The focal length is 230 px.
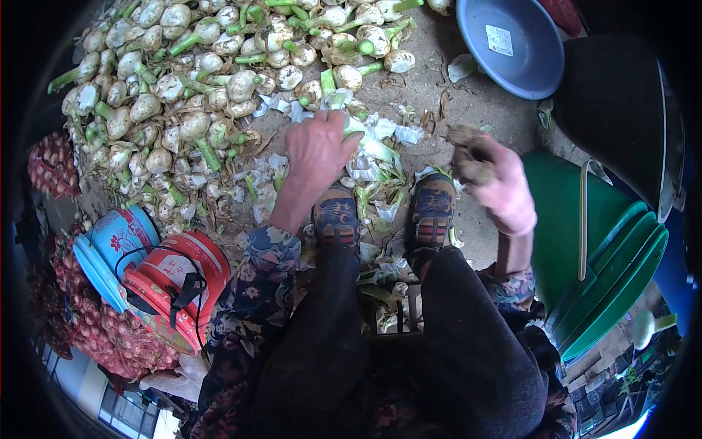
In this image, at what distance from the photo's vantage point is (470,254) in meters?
0.523

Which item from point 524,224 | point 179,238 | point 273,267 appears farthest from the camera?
point 179,238

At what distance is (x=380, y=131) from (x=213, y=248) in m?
0.476

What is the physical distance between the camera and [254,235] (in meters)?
0.261

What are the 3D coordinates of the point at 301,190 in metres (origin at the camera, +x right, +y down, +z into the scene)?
(-0.063, -0.045, 0.255)

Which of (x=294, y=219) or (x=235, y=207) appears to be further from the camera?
(x=235, y=207)

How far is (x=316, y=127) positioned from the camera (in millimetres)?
235

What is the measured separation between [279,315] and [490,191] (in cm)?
27.5

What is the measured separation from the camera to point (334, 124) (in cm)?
24.4

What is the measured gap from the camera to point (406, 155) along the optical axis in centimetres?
39.6

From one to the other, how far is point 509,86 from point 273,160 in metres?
0.432

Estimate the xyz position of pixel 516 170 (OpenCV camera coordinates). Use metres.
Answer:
(0.163, -0.059, 0.181)

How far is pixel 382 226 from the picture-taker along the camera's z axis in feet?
1.564

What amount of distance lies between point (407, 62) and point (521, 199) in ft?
0.828

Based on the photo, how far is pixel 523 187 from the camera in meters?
0.182

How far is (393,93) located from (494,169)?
238 mm

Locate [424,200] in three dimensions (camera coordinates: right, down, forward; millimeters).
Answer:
(128, -53, 407)

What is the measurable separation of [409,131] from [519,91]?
0.691 feet

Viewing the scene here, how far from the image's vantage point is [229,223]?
0.470m

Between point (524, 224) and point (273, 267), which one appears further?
point (273, 267)

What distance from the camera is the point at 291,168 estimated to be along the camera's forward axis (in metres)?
0.263

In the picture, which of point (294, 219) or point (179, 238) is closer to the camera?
point (294, 219)

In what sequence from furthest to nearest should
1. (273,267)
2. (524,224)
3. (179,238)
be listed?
(179,238) → (273,267) → (524,224)
